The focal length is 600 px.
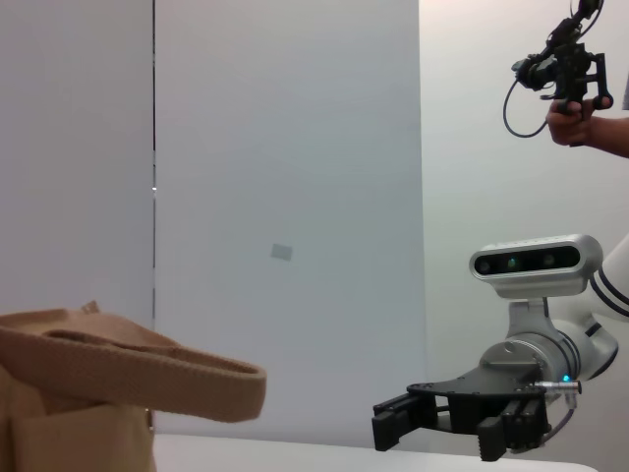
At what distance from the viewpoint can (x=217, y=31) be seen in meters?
0.975

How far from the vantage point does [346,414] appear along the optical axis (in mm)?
903

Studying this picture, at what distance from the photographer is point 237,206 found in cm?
96.2

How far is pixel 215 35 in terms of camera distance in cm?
97.5

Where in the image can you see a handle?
[147,378]

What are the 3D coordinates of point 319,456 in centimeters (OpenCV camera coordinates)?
(1.7, 30.2, 83.2)

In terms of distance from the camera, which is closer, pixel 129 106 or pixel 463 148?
pixel 129 106

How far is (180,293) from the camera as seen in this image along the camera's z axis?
0.982 metres

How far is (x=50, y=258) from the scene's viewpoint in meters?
0.747

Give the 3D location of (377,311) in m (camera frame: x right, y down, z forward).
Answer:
(0.105, 0.109, 0.900)

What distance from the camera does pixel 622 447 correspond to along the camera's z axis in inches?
59.46

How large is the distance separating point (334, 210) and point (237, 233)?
0.163 m

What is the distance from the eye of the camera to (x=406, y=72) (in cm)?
90.2

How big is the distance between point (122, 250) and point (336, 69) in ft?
1.406

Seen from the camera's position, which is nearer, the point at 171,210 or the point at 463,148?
the point at 171,210

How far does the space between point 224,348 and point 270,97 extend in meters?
0.406

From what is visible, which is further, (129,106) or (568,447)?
(568,447)

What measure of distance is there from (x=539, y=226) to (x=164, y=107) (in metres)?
1.173
